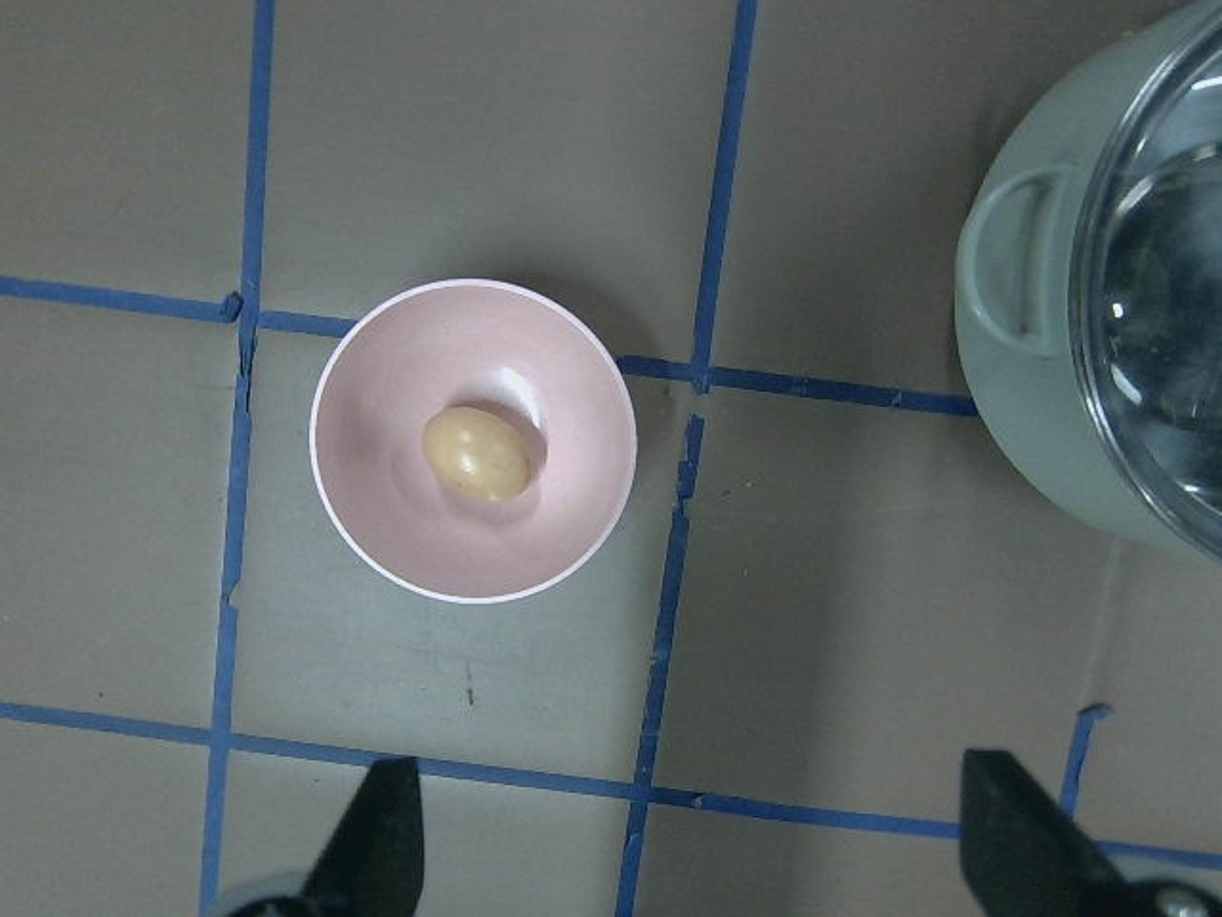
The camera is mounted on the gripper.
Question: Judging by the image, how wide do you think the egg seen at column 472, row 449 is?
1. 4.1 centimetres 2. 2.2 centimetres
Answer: 1

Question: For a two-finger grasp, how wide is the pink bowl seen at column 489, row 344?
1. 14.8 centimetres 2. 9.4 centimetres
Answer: 1

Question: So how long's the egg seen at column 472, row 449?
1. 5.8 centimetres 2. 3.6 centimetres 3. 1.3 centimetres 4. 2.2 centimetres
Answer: 1

